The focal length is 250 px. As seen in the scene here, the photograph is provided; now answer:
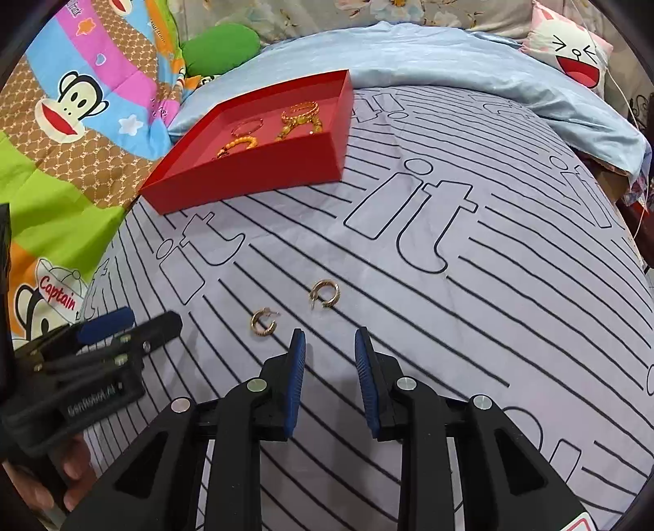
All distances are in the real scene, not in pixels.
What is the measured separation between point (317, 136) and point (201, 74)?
3.151 ft

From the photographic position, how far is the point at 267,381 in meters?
0.084

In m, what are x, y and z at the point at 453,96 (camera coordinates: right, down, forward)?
(0.190, -0.270, 0.278)

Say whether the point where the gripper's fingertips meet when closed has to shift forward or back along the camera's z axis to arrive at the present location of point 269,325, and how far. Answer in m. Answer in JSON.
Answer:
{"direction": "forward", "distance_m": 0.029}

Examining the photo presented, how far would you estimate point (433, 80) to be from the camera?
11.71 inches

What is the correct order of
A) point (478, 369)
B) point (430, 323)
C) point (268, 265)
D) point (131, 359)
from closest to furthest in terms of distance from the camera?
point (131, 359)
point (478, 369)
point (430, 323)
point (268, 265)

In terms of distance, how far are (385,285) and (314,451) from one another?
106 mm

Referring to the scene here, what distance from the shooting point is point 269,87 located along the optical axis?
32.3 centimetres

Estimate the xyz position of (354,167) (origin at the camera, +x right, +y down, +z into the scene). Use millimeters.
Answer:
(25, -100, 219)

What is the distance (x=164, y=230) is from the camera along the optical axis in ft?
0.818

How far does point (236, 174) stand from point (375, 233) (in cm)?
13.9

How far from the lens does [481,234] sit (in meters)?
0.153

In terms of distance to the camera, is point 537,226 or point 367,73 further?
point 367,73

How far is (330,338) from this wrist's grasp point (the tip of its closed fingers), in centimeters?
1.5

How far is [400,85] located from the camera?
32.2 cm

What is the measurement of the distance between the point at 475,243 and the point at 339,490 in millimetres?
173

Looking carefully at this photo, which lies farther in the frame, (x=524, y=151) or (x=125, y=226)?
(x=125, y=226)

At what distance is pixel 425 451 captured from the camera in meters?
0.049

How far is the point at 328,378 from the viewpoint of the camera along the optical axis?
5.21 inches

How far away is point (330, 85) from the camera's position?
1.039 feet

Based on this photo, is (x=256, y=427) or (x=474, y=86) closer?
(x=256, y=427)

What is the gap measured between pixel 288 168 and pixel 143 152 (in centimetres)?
42.4

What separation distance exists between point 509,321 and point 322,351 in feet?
0.371

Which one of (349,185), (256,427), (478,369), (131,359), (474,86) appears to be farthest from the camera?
(474,86)

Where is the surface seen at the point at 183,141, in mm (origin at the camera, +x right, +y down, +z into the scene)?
(-213, -196, 291)

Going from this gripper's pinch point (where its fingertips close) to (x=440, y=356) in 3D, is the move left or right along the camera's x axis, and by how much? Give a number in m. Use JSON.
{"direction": "right", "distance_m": 0.059}

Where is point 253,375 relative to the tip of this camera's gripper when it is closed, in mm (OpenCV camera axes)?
(-47, 25, 13)
